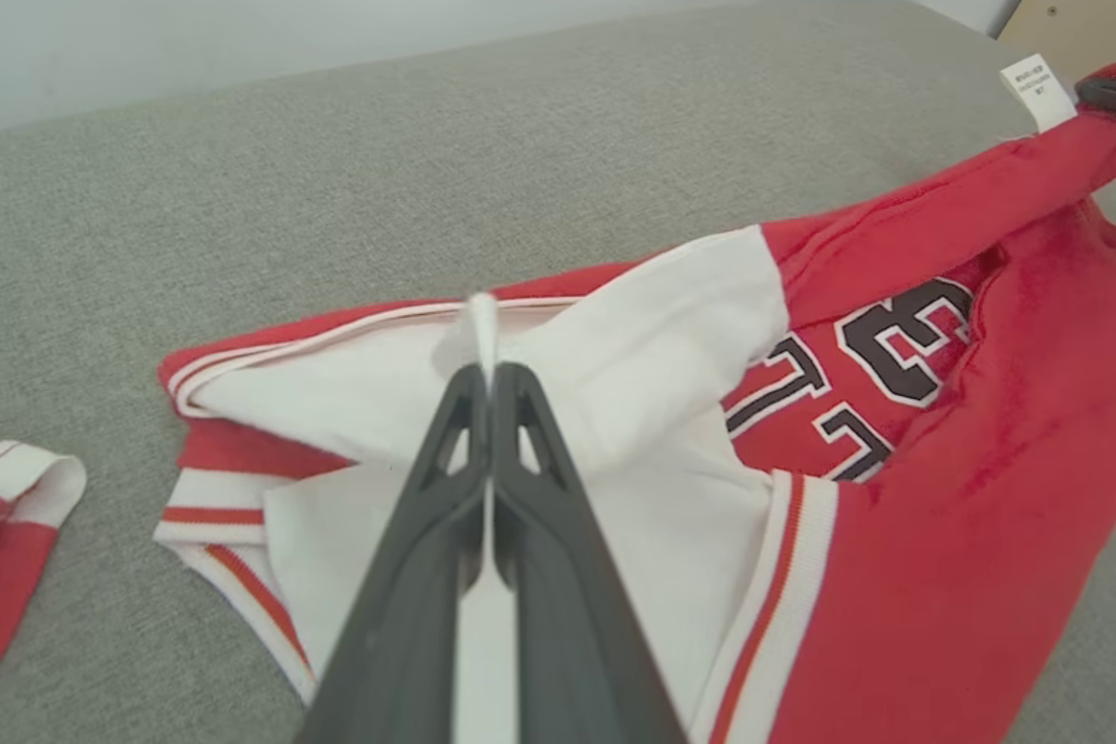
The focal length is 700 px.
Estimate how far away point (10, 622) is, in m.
0.15
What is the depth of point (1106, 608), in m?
0.20
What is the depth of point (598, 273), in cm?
24.9
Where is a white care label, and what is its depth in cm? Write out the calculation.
Pixel: (1041, 101)
Edges: (1018, 62), (1061, 122)
Size in the image = √((1061 − 1018)² + (122 − 62)²) = 74 px
True size ≈ 3.1 cm
Distance from the camera = focal length × true size ÷ size in the image = 700 × 3.1 ÷ 74 = 29.3 cm
